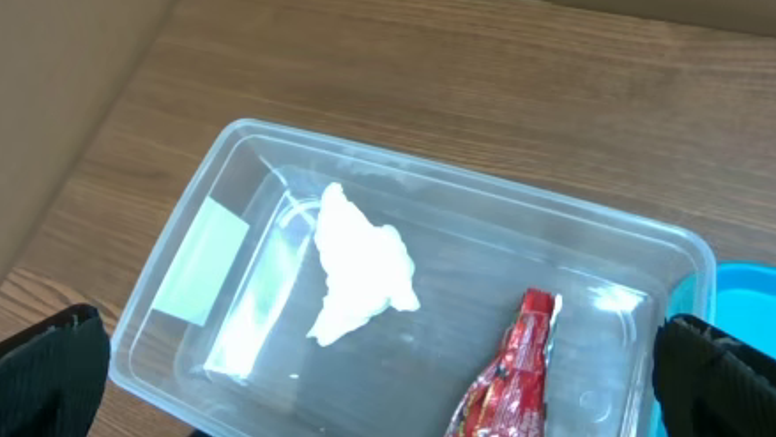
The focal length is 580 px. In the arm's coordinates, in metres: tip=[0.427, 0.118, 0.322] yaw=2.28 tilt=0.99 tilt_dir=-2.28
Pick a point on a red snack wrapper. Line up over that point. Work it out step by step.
Red snack wrapper: pixel (497, 418)
Where the gripper would land: (482, 426)
Offset right in the image ~ 0.010 m
Offset up in the image ~ 0.005 m
Image right, in the arm's axes = (cos(yaw), sin(yaw)) = (cos(2.28), sin(2.28)) = (-0.651, 0.759)
Image up, in the arm's axes = (-sin(yaw), cos(yaw)) = (-0.759, -0.651)
Move = offset right * image right + offset up * image up = 0.010 * (-0.651, 0.759) + 0.005 * (-0.759, -0.651) = (-0.010, 0.004) m
Goal = tip + move = (0.427, 0.118) + (-0.010, 0.004) = (0.417, 0.122) m
Distance to move = sqrt((-0.010)**2 + 0.004**2) = 0.011 m
Already lined up (within 0.02 m)? 0.011 < 0.02, so yes
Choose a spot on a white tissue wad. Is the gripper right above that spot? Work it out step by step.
White tissue wad: pixel (365, 257)
Where the gripper would land: (482, 426)
Offset right in the image ~ -0.071 m
Offset up in the image ~ 0.103 m
Image right, in the arm's axes = (cos(yaw), sin(yaw)) = (cos(2.28), sin(2.28)) = (-0.651, 0.759)
Image up, in the arm's axes = (-sin(yaw), cos(yaw)) = (-0.759, -0.651)
Move = offset right * image right + offset up * image up = -0.071 * (-0.651, 0.759) + 0.103 * (-0.759, -0.651) = (-0.032, -0.121) m
Goal = tip + move = (0.427, 0.118) + (-0.032, -0.121) = (0.395, -0.003) m
Distance to move = sqrt((-0.032)**2 + (-0.121)**2) = 0.125 m
Lined up (within 0.02 m)? 0.125 >= 0.02, so no
